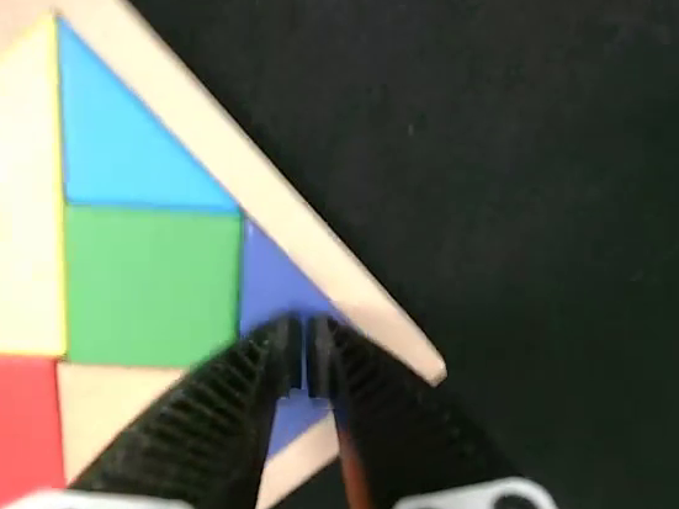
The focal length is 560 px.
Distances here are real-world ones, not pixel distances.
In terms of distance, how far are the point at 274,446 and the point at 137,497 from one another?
2.41 inches

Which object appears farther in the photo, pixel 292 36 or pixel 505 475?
pixel 292 36

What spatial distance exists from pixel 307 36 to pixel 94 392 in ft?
0.309

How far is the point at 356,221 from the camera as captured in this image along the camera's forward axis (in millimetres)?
129

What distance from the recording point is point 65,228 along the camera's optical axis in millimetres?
120

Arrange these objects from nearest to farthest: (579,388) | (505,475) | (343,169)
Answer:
(505,475) < (343,169) < (579,388)

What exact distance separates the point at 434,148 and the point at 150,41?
0.208 ft

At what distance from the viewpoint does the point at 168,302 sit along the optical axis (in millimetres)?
128

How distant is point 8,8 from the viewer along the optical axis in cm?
10.6

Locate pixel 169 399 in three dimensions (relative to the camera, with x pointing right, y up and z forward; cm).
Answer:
(-3.0, -2.6, 9.9)

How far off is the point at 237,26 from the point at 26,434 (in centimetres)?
10.5

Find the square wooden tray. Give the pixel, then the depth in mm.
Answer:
(205,118), 116 mm

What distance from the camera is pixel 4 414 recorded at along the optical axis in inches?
5.12

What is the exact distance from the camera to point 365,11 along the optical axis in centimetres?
11.7

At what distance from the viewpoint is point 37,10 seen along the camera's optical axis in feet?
0.350

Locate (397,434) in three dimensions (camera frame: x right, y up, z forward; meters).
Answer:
(0.010, -0.030, 0.094)

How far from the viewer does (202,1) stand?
113 mm

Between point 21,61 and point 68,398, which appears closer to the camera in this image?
point 21,61
